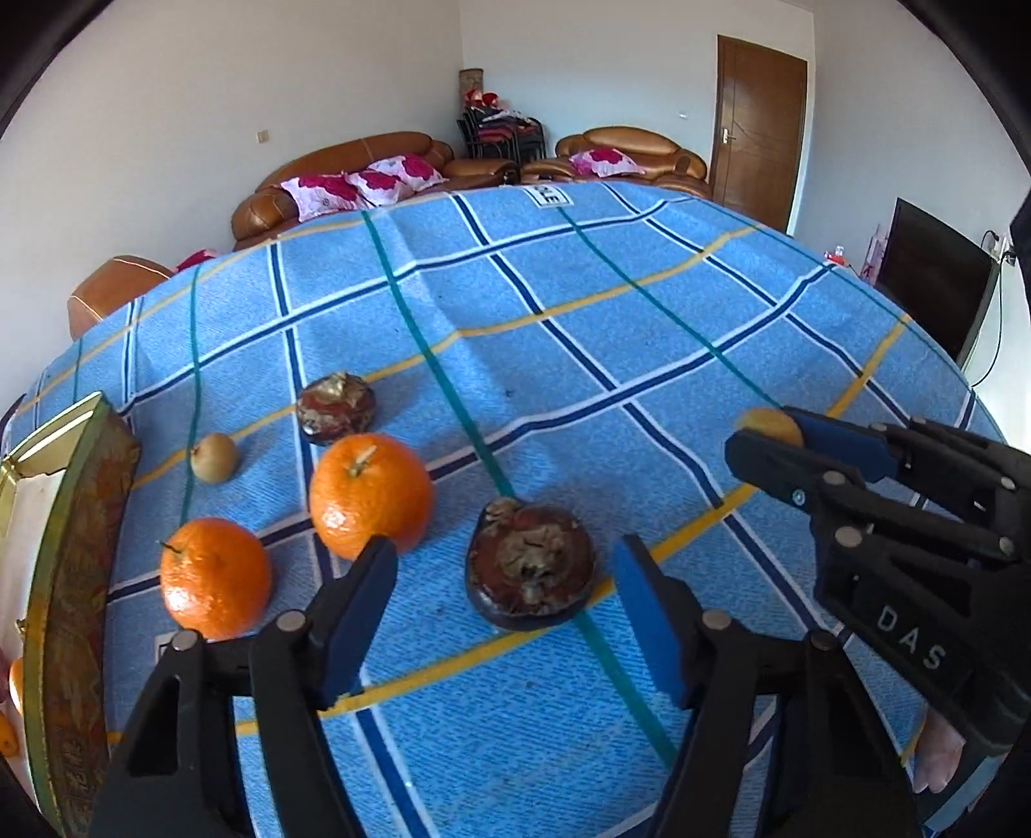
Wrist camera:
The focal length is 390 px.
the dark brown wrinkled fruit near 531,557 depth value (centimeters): 11.3
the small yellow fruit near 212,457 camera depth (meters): 0.157
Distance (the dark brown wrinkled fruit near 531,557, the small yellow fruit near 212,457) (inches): 6.3
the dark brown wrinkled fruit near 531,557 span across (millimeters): 40
